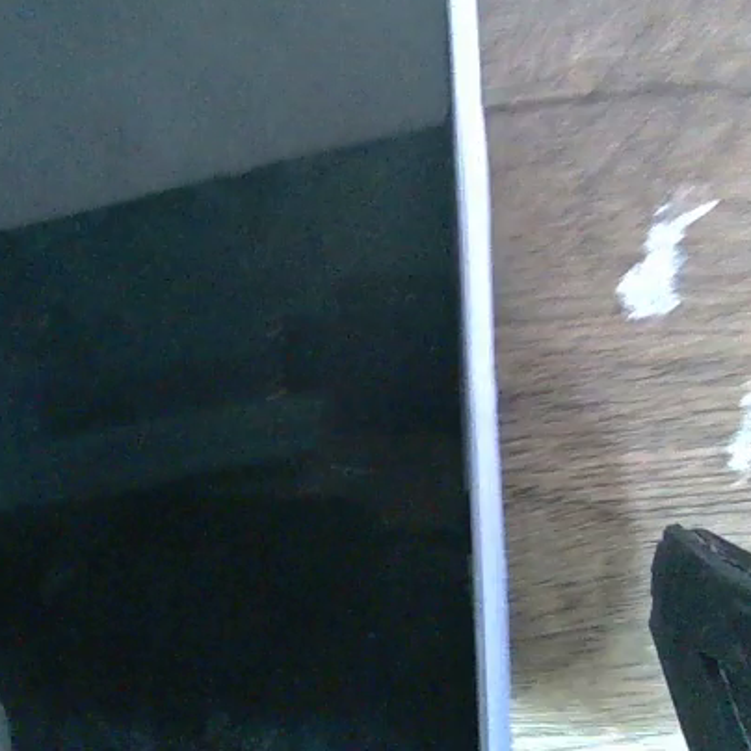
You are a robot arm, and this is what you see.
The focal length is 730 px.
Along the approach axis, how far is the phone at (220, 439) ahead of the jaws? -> 9 mm
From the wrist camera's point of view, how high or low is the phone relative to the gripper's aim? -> 15 mm up
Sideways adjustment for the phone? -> 12 mm to the left
